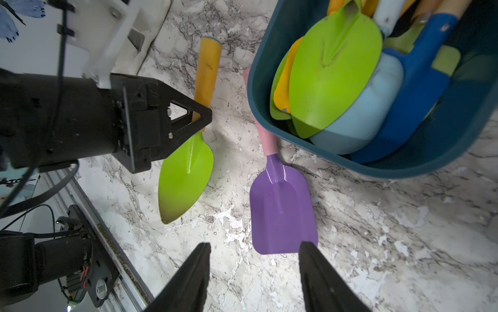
Q: How far does the hand have to reach forward to get level with the purple shovel located at (282, 217)?
A: 8cm.
Q: How big is the sideways gap from the hand to the purple shovel located at (282, 217), and which way?
A: Right by 4cm.
